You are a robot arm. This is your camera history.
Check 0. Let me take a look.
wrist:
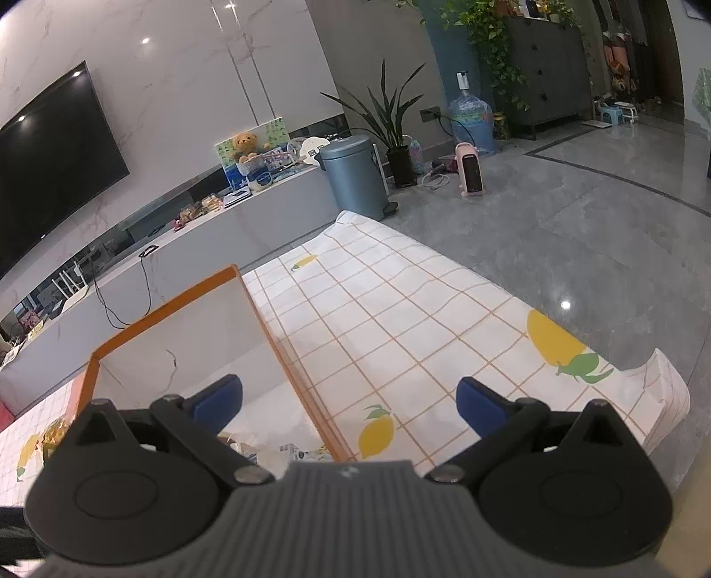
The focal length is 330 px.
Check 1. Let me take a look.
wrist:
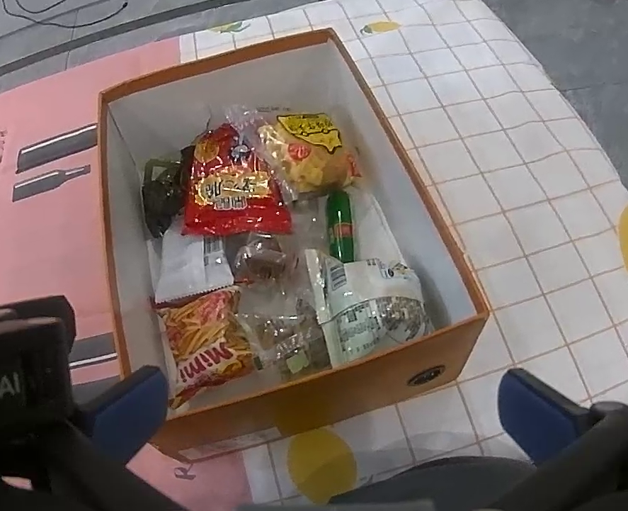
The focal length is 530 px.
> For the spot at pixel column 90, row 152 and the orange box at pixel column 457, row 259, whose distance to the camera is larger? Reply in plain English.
In this photo, of the spot at pixel column 90, row 152 and the orange box at pixel column 457, row 259, the more distant one is the spot at pixel column 90, row 152.
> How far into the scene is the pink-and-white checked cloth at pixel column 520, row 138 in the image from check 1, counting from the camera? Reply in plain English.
The pink-and-white checked cloth at pixel column 520, row 138 in the image from check 1 appears at a camera distance of 0.49 m.
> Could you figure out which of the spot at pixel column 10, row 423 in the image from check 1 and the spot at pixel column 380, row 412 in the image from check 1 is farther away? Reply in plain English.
Of the spot at pixel column 10, row 423 in the image from check 1 and the spot at pixel column 380, row 412 in the image from check 1, the more remote from the camera is the spot at pixel column 380, row 412 in the image from check 1.
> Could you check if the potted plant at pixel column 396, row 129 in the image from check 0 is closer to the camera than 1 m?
no
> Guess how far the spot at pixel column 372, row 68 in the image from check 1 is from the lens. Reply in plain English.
Measured from the camera, the spot at pixel column 372, row 68 in the image from check 1 is 0.56 m away.
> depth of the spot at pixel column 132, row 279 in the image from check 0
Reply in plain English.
The spot at pixel column 132, row 279 in the image from check 0 has a depth from the camera of 1.34 m.
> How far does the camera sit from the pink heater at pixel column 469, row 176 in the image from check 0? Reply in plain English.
The pink heater at pixel column 469, row 176 in the image from check 0 has a depth from the camera of 1.39 m.
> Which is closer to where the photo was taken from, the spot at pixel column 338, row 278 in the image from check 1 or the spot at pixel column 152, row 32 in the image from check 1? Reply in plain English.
Depth-wise, of the spot at pixel column 338, row 278 in the image from check 1 and the spot at pixel column 152, row 32 in the image from check 1, the nearer is the spot at pixel column 338, row 278 in the image from check 1.
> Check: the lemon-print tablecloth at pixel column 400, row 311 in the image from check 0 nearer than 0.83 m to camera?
yes
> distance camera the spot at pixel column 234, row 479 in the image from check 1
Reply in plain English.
Along the camera's viewing axis, the spot at pixel column 234, row 479 in the image from check 1 is 0.35 m out.
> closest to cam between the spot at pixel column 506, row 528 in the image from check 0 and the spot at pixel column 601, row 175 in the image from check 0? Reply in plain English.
From the camera's viewpoint, the closer of the spot at pixel column 506, row 528 in the image from check 0 and the spot at pixel column 601, row 175 in the image from check 0 is the spot at pixel column 506, row 528 in the image from check 0.
